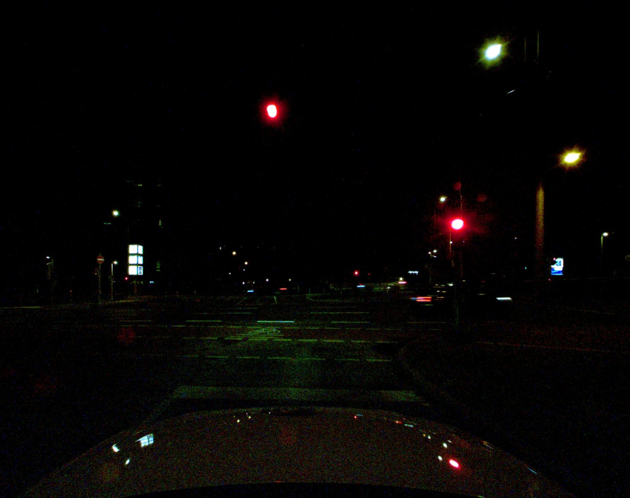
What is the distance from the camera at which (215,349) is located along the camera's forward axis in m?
7.41

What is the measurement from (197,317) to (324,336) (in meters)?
7.32

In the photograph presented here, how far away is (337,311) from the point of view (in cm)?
1703

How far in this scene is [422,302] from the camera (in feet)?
48.9

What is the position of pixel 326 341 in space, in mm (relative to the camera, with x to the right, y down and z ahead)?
(282, 2443, 8813)

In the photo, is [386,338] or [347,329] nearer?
[386,338]

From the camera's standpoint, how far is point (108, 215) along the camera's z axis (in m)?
57.8

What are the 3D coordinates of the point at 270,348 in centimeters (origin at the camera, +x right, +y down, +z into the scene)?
(-107, 231, 755)

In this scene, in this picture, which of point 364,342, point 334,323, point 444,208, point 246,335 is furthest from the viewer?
point 444,208

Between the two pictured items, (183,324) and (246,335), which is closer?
(246,335)

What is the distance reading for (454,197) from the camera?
929cm

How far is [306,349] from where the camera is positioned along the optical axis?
7668 mm

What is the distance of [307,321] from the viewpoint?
43.4ft

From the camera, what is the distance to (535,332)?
31.3ft

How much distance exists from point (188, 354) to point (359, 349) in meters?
3.84

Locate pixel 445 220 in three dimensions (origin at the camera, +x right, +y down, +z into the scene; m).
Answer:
(19.04, -3.99, 52.10)

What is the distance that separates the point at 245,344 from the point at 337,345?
2.33 m

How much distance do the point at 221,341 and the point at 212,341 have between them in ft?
0.85

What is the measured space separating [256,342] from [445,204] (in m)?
49.0

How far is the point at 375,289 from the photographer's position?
33047 mm

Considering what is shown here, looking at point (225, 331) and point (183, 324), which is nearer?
point (225, 331)

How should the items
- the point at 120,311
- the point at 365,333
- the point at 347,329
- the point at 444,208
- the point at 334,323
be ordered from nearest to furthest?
1. the point at 365,333
2. the point at 347,329
3. the point at 334,323
4. the point at 120,311
5. the point at 444,208

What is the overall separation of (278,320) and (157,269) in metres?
50.6
